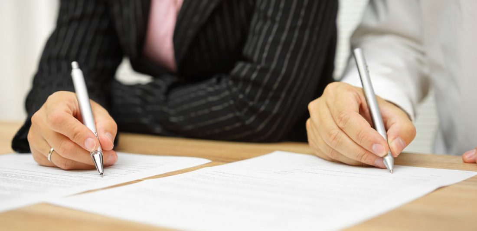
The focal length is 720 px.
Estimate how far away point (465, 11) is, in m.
0.81
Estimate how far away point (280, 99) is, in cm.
85.9
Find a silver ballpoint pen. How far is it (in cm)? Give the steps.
Position in the image: (372, 103)
Edges: (357, 48), (392, 172)
Size in the image = √((392 − 357)² + (172 − 48)²) = 129 px
Actual size ≈ 12.3 cm
Depth = focal length × actual size ÷ size in the image = 720 × 12.3 ÷ 129 = 68.7 cm
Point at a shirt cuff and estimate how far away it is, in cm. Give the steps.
Position in the image: (384, 91)
Edges: (347, 72), (414, 109)
Size in the image = √((414 − 347)² + (109 − 72)²) = 77 px
Actual size ≈ 8.5 cm
Depth = focal length × actual size ÷ size in the image = 720 × 8.5 ÷ 77 = 79.5 cm
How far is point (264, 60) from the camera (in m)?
0.86
